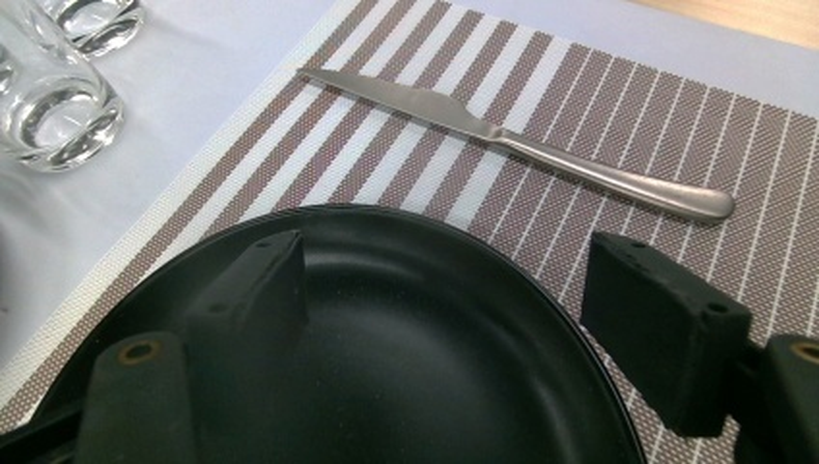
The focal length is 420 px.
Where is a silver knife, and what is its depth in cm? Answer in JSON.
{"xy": [501, 136], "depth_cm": 21.4}
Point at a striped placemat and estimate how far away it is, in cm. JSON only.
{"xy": [580, 87], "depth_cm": 22.8}
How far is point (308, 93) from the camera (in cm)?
24.3
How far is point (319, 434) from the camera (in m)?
0.16
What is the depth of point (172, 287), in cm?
17.2
